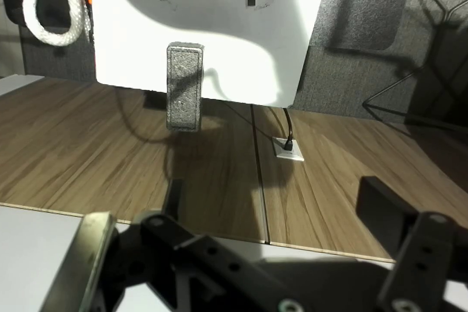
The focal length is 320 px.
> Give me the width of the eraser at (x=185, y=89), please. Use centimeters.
around 4.7 centimeters
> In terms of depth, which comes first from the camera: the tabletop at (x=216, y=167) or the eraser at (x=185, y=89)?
the eraser
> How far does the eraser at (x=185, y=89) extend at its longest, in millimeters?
around 122 millimeters
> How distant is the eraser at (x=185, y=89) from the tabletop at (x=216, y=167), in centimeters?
around 41.2 centimeters
